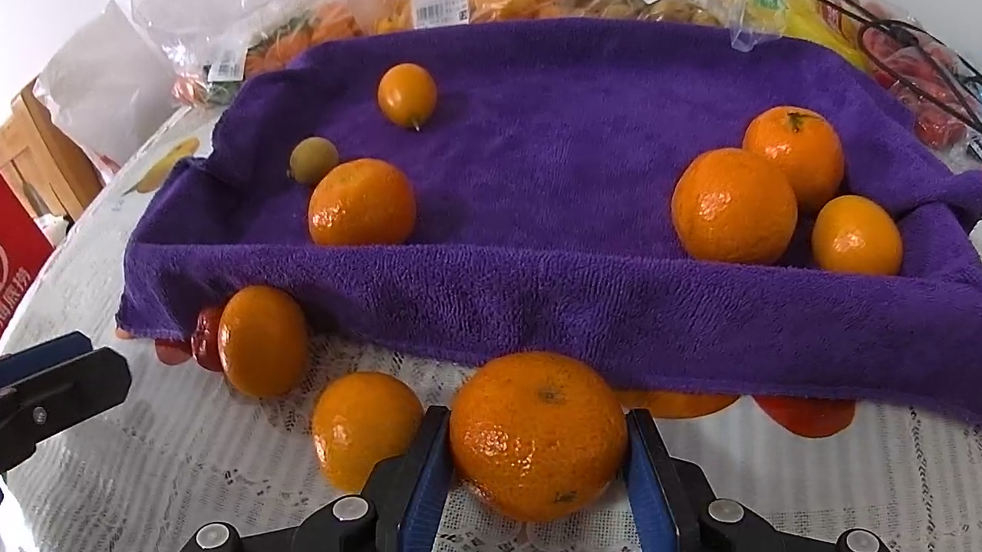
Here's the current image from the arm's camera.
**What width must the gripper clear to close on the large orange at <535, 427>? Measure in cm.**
My estimate is 4.0cm.

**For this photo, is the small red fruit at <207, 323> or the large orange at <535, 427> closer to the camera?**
The large orange is nearer the lens.

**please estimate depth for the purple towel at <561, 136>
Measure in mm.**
Roughly 218mm.

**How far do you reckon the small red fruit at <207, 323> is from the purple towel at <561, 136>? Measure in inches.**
Looks like 6.9in.

